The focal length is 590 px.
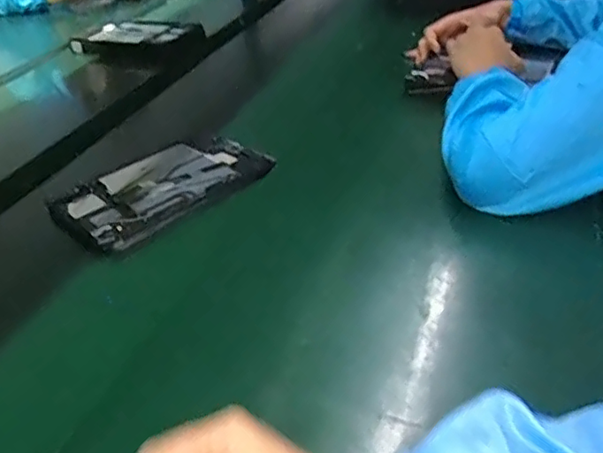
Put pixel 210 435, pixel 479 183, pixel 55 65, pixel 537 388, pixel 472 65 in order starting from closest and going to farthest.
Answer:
pixel 210 435 → pixel 537 388 → pixel 479 183 → pixel 472 65 → pixel 55 65

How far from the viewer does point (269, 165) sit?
74.0 centimetres

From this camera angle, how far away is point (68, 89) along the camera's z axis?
1750mm

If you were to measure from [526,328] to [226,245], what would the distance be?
0.950 ft

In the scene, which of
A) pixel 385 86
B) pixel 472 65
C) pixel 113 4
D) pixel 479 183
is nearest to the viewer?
pixel 479 183

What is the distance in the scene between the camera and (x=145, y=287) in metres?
0.575

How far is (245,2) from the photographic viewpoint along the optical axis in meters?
1.974

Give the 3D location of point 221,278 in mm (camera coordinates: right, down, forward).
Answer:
(-77, 50, 566)

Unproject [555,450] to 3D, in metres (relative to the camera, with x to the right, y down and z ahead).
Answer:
(0.136, 0.120, 0.316)

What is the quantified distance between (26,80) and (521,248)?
1.576 metres

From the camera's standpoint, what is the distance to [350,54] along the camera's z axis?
1208mm

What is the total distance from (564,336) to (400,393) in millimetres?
160

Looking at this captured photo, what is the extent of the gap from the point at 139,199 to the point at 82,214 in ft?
0.216

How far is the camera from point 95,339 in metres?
0.553

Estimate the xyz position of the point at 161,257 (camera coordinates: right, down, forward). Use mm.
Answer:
(-139, 31, 585)

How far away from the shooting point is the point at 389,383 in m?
0.472

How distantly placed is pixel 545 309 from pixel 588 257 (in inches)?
3.82

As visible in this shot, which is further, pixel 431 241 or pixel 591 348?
pixel 431 241

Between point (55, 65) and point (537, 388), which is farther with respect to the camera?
point (55, 65)

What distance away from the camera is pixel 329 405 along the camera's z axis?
470 millimetres

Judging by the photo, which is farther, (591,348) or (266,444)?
(591,348)

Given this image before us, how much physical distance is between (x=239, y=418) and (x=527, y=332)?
0.308 meters

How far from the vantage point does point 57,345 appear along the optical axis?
550mm
